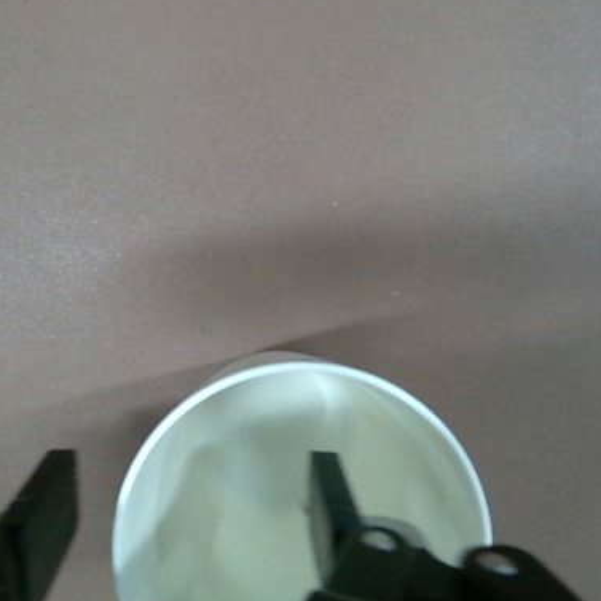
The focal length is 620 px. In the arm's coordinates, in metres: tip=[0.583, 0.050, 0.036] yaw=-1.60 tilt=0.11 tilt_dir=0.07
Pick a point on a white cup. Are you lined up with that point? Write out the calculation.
White cup: at (212, 552)
Going straight down, the gripper lands at: (199, 461)
Gap right in the image ≈ 0.004 m
Gap up in the image ≈ -0.024 m
Image right, in the arm's axes = (cos(yaw), sin(yaw)) = (cos(-1.60), sin(-1.60)) = (-0.029, -1.000)
Image up, in the arm's axes = (-sin(yaw), cos(yaw)) = (1.000, -0.029)
Move = gap right × image right + gap up × image up = 0.004 × (-0.029, -1.000) + (-0.024) × (1.000, -0.029) = (-0.024, -0.003) m
Goal = tip + move = (0.583, 0.050) + (-0.024, -0.003) = (0.559, 0.047) m
Length of the move = √((-0.024)² + (-0.003)²) = 0.024 m
Lined up (within 0.02 m)? 0.024 ≥ 0.02, so no
